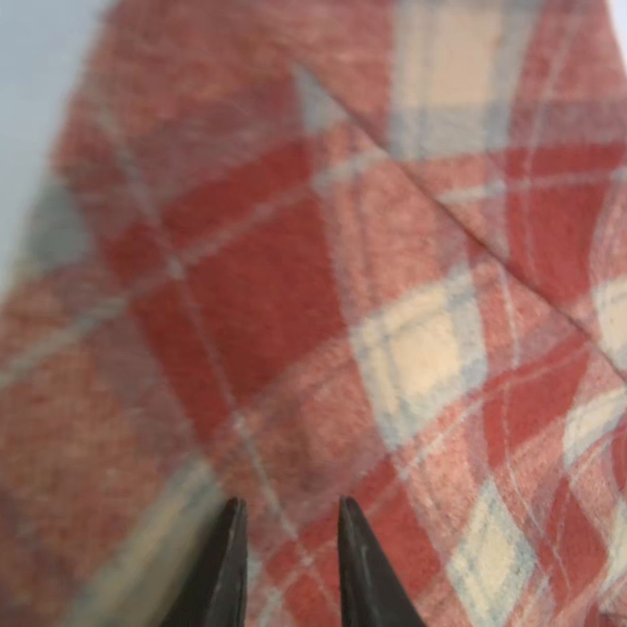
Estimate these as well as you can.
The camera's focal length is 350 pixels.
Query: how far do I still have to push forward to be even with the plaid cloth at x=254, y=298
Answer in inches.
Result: 0.7 in.
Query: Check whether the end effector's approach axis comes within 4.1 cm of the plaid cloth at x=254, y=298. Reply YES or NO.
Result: NO.
